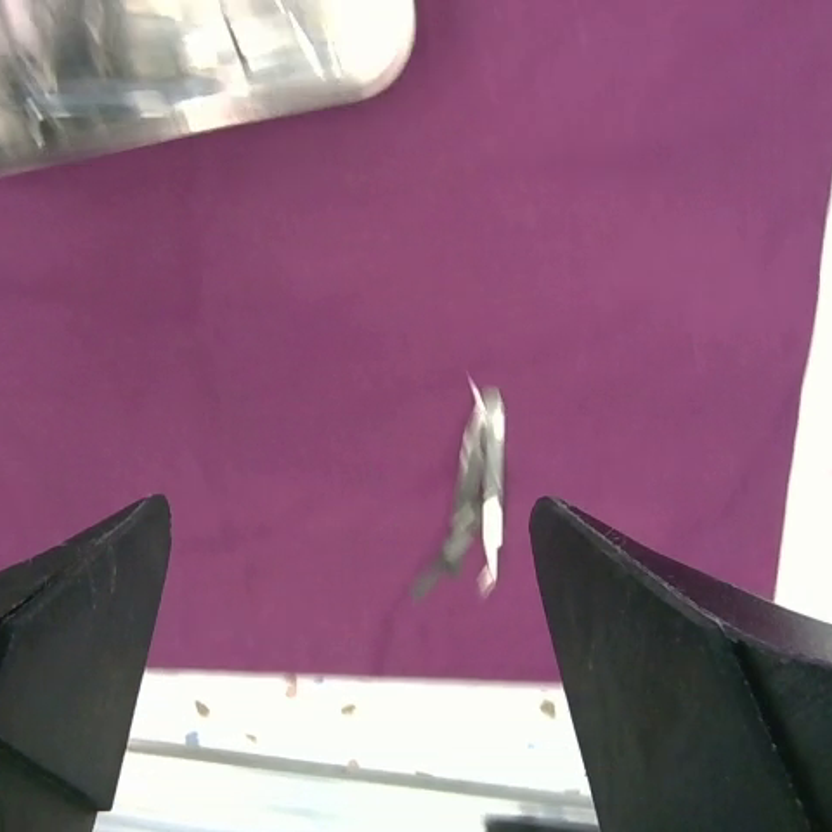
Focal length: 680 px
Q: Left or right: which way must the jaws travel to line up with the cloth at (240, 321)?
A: Left.
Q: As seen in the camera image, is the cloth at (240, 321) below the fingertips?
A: No.
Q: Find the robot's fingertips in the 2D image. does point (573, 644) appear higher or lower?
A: Lower.
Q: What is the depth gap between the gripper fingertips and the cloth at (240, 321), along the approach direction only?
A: About 7.8 inches.
